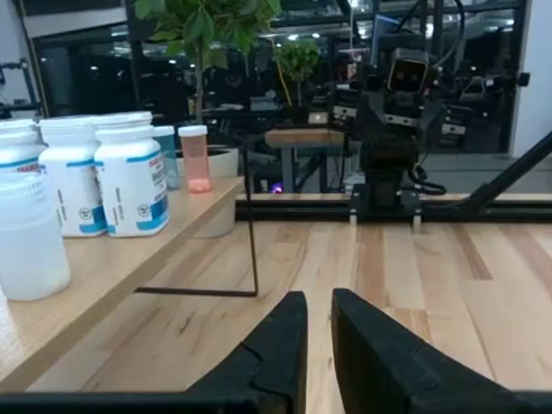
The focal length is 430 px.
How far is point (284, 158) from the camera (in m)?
2.41
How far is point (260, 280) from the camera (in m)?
0.56
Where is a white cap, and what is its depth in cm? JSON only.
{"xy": [13, 197], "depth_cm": 20.3}
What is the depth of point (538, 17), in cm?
364.9
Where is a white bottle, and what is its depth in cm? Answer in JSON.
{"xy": [25, 239], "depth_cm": 21.0}
